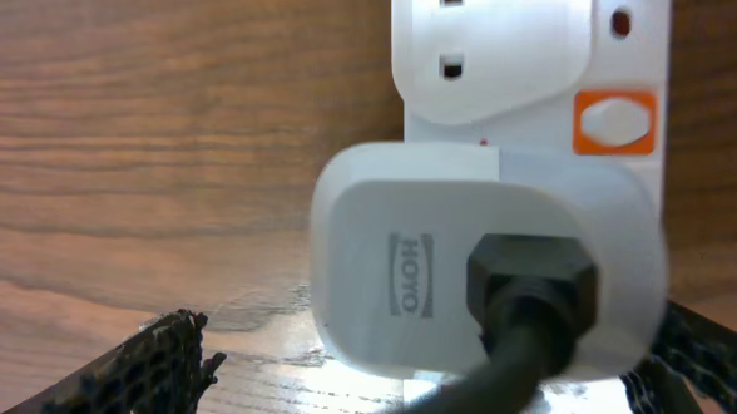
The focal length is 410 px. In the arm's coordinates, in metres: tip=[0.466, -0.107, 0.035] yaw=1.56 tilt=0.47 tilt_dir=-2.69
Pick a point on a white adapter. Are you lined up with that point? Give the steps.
White adapter: pixel (532, 39)
Going straight down, the gripper lands at: (386, 335)
Gap right in the image ≈ 0.033 m
Gap up in the image ≈ 0.069 m
Image right, in the arm's axes = (cos(yaw), sin(yaw)) = (cos(1.56), sin(1.56)) = (0.011, 1.000)
Image up, in the arm's axes = (-sin(yaw), cos(yaw)) = (-1.000, 0.011)
Move = gap right × image right + gap up × image up = 0.033 × (0.011, 1.000) + 0.069 × (-1.000, 0.011) = (-0.069, 0.034) m
Goal = tip + move = (0.466, -0.107) + (-0.069, 0.034) = (0.397, -0.073) m
Distance to move = √((-0.069)² + 0.034²) = 0.077 m
Lined up (within 0.02 m)? 0.077 ≥ 0.02, so no
